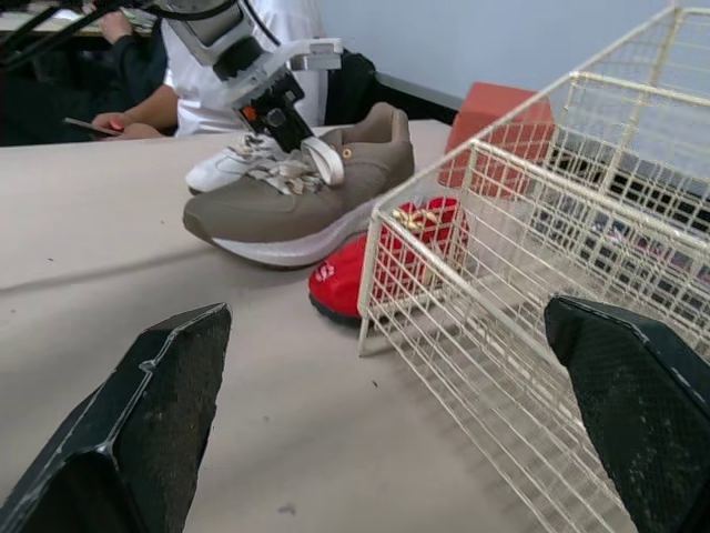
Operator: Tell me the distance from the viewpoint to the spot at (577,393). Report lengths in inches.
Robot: About 3.5 inches.
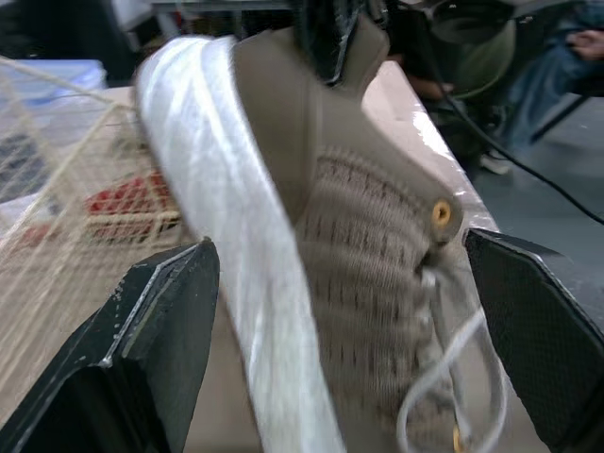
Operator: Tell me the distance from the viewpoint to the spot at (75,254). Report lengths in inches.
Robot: About 13.8 inches.
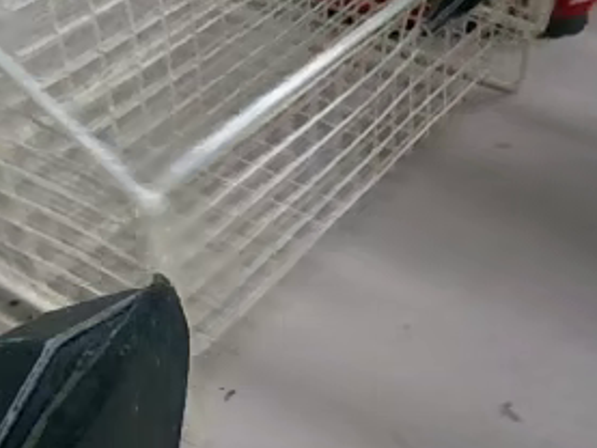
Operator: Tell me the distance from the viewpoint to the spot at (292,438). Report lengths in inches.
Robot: About 10.6 inches.
